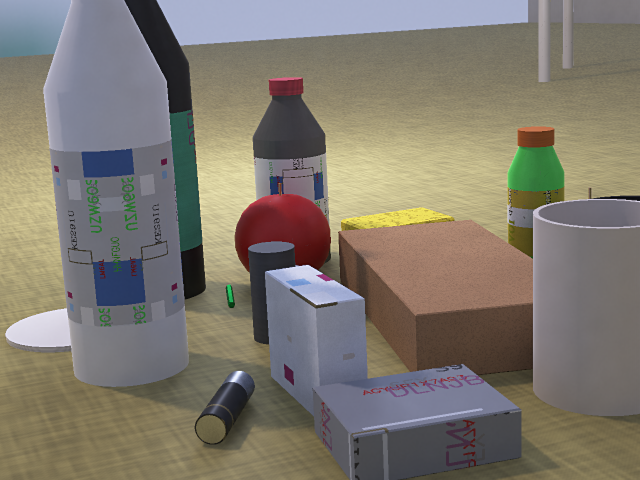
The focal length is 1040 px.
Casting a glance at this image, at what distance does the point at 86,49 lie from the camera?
2.035 feet

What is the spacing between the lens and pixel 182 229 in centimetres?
83.0

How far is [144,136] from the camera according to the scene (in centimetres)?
63.3

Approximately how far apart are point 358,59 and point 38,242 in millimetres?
2619

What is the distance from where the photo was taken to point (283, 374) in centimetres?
63.8

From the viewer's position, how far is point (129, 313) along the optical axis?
0.65 metres

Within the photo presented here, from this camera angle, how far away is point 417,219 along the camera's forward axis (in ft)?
3.12

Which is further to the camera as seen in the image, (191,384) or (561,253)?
(191,384)

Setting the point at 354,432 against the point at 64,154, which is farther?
the point at 64,154

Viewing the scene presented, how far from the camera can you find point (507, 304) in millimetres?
643

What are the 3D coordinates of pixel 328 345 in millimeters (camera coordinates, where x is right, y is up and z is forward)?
(5, -58, 578)

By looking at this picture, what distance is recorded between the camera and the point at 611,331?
568 mm

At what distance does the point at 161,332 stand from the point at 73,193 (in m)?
0.10

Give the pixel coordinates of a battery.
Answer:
[224,408]

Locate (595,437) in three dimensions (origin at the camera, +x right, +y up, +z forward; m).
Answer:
(0.146, -0.105, 0.554)

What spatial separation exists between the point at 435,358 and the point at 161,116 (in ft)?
0.74

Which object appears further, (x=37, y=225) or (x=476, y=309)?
(x=37, y=225)

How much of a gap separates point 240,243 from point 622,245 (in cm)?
37.1
